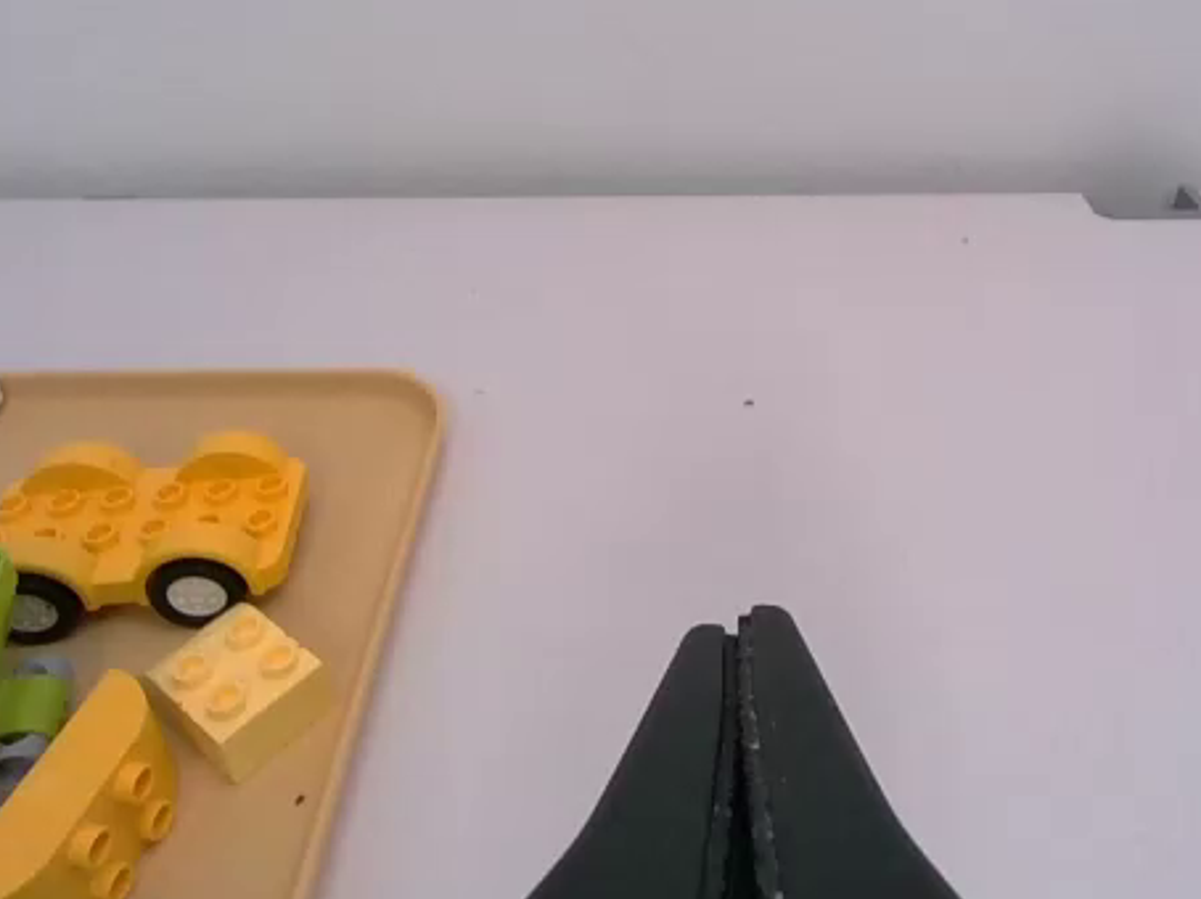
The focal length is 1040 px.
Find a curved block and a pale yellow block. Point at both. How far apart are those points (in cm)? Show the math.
Curved block: pixel (67, 818), depth ≈ 23.8 cm
Pale yellow block: pixel (244, 688), depth ≈ 27.7 cm
Difference in the image plane ≈ 2.7 cm
Depth difference = 27.7 − 23.8 = 3.9 cm
Straight-line distance = √(difference in the image plane² + depth difference²) = √(2.7² + 3.9²) = 4.7 cm
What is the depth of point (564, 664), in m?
0.312
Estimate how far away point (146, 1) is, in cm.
52.3
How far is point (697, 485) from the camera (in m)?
0.377
